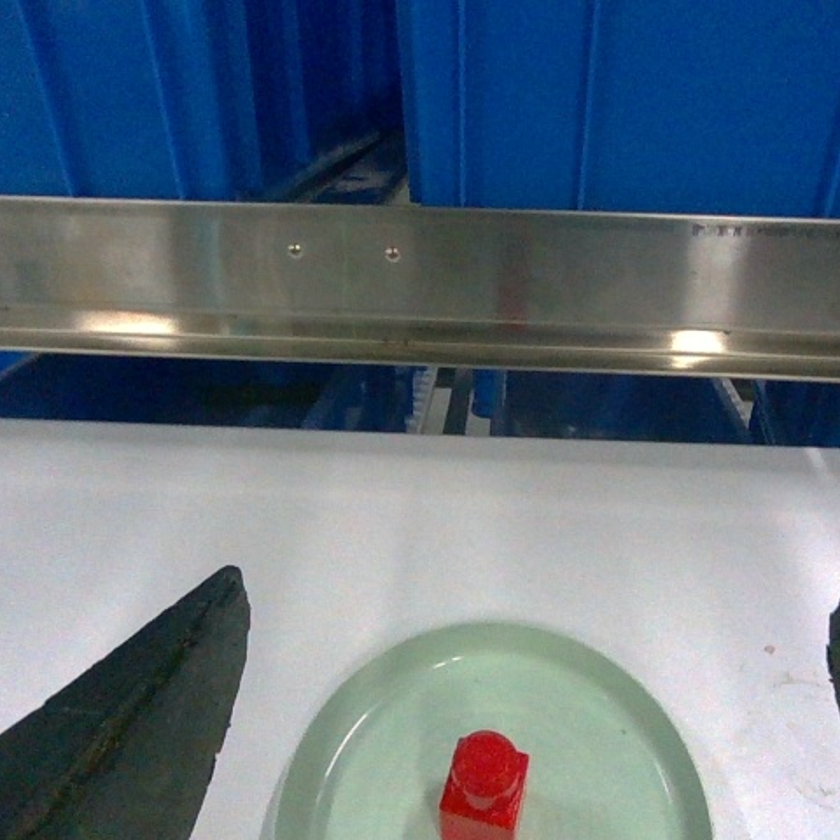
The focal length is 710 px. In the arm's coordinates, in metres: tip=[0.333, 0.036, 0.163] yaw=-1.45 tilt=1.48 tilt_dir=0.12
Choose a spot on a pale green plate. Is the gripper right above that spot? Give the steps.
Pale green plate: at (613, 774)
Spot straight below the gripper: below the picture
Error right in the picture ≈ 0.048 m
Error up in the picture ≈ 0.099 m
Picture right, in the arm's axes = (cos(yaw), sin(yaw)) = (cos(-1.45), sin(-1.45)) = (0.121, -0.993)
Picture up, in the arm's axes = (-sin(yaw), cos(yaw)) = (0.993, 0.121)
Move = error right × picture right + error up × picture up = 0.048 × (0.121, -0.993) + 0.099 × (0.993, 0.121) = (0.104, -0.036) m
New position = tip + move = (0.333, 0.036) + (0.104, -0.036) = (0.437, 0.000) m
Distance to move = √(0.104² + (-0.036)²) = 0.110 m
Lined up (within 0.02 m)? 0.110 ≥ 0.02, so no
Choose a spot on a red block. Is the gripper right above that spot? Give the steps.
Red block: at (482, 804)
Spot straight below the gripper: below the picture
Error right in the picture ≈ -0.010 m
Error up in the picture ≈ 0.065 m
Picture right, in the arm's axes = (cos(yaw), sin(yaw)) = (cos(-1.45), sin(-1.45)) = (0.121, -0.993)
Picture up, in the arm's axes = (-sin(yaw), cos(yaw)) = (0.993, 0.121)
Move = error right × picture right + error up × picture up = -0.010 × (0.121, -0.993) + 0.065 × (0.993, 0.121) = (0.063, 0.018) m
New position = tip + move = (0.333, 0.036) + (0.063, 0.018) = (0.396, 0.054) m
Distance to move = √(0.063² + 0.018²) = 0.066 m
Lined up (within 0.02 m)? 0.066 ≥ 0.02, so no
